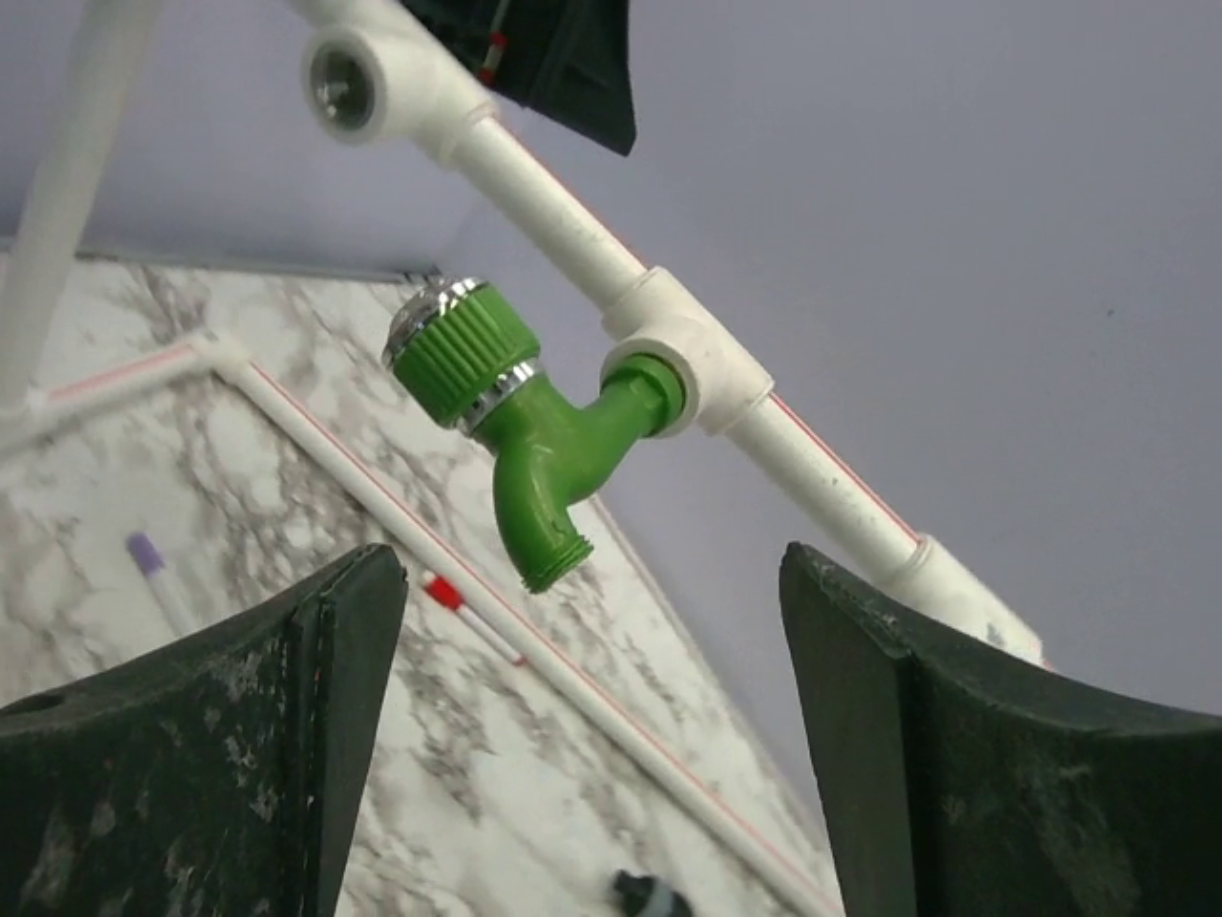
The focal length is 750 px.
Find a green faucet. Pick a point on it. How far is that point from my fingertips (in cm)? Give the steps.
Where the fingertips would meet: at (587, 562), depth ≈ 14.9 cm
Green faucet: at (461, 352), depth ≈ 19.5 cm
Ahead = object depth - fingertip depth = 19.5 - 14.9 = 4.6 cm
Right of the fingertips ≈ -3.5 cm
Down from the fingertips ≈ -4.8 cm
Total distance = sqrt(ahead^2 + right^2 + down^2) = sqrt(4.6^2 + (-3.5)^2 + (-4.8)^2) = 7.5 cm
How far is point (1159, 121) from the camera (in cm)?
52.0
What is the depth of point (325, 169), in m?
0.743
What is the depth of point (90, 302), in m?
0.591
